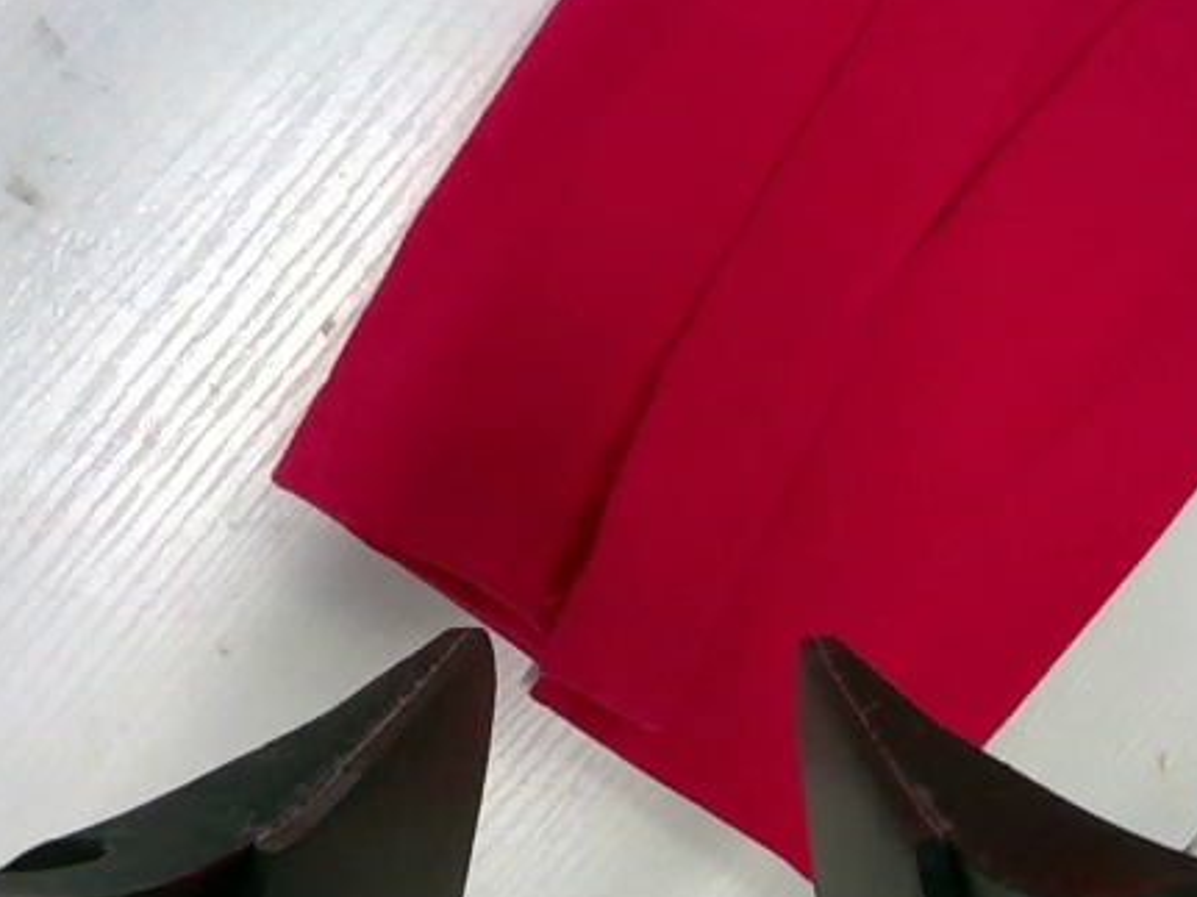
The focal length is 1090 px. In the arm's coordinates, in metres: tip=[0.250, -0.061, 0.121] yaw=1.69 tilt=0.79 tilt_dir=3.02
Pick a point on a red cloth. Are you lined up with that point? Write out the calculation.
Red cloth: at (912, 198)
Going straight down, the gripper lands at: (559, 563)
Error right in the image ≈ 0.082 m
Error up in the image ≈ 0.081 m
Image right, in the arm's axes = (cos(yaw), sin(yaw)) = (cos(1.69), sin(1.69)) = (-0.119, 0.993)
Image up, in the arm's axes = (-sin(yaw), cos(yaw)) = (-0.993, -0.119)
Move = error right × image right + error up × image up = 0.082 × (-0.119, 0.993) + 0.081 × (-0.993, -0.119) = (-0.090, 0.072) m
Goal = tip + move = (0.250, -0.061) + (-0.090, 0.072) = (0.160, 0.011) m
Distance to move = √((-0.090)² + 0.072²) = 0.115 m
Lined up (within 0.02 m)? 0.115 ≥ 0.02, so no
